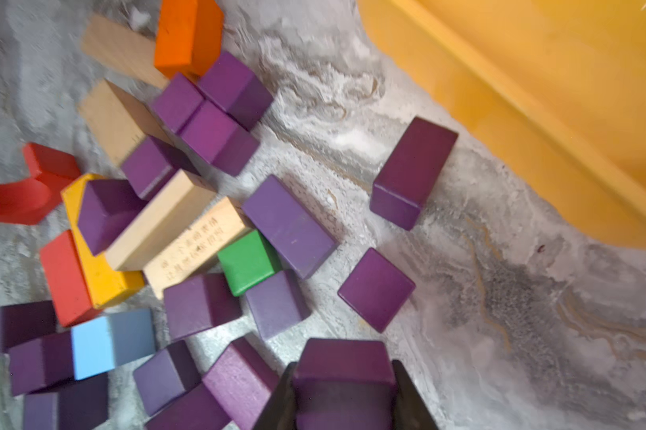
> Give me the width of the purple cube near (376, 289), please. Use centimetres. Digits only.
2.9
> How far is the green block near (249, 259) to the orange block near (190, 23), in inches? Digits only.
6.0
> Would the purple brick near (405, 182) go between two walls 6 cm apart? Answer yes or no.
Yes
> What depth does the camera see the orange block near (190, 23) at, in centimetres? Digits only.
17.9
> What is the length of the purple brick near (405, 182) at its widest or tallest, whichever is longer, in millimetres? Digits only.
62
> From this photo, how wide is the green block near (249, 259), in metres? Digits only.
0.034
